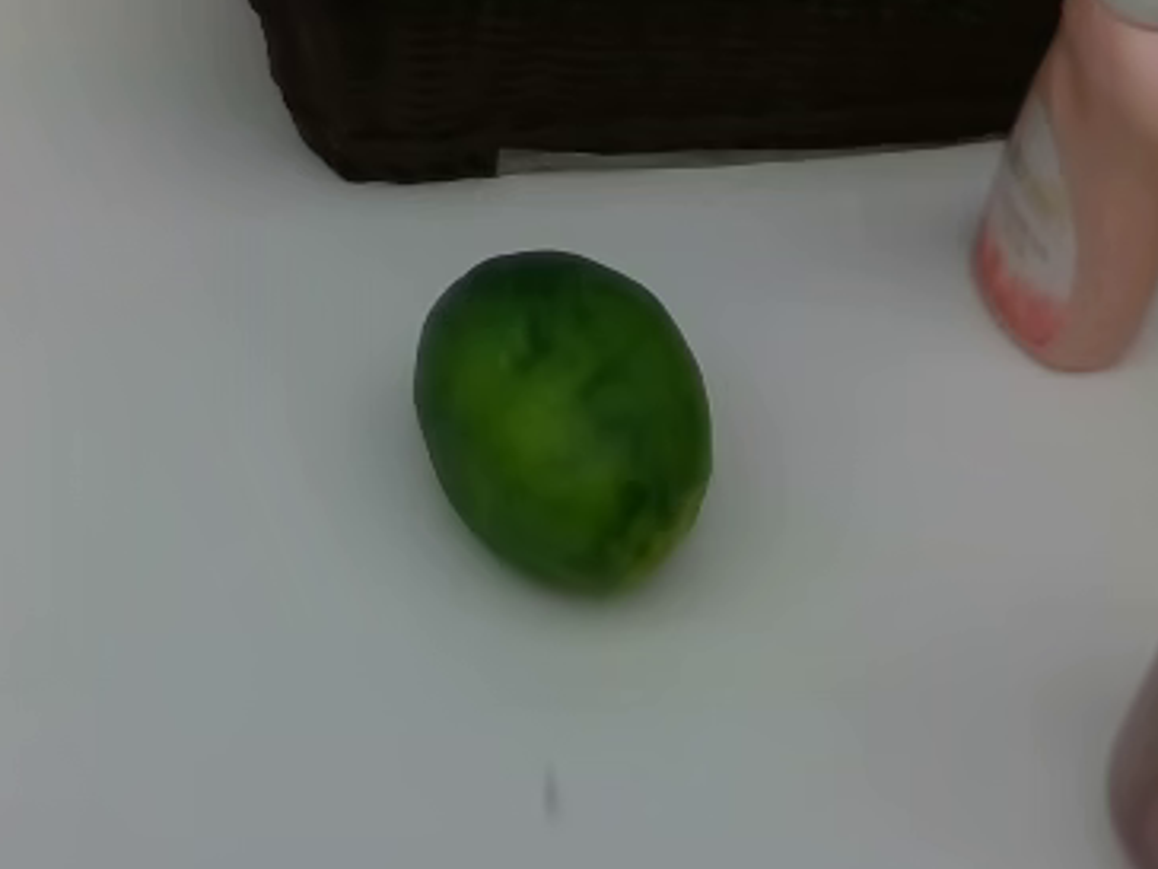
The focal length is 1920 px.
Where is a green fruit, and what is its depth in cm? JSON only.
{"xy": [564, 421], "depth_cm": 42.0}
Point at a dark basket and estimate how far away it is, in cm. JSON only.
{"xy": [653, 11], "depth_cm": 48.4}
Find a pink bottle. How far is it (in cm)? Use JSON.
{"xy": [1105, 173], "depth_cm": 44.5}
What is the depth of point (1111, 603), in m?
0.45
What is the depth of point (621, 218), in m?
0.53
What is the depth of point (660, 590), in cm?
45.4
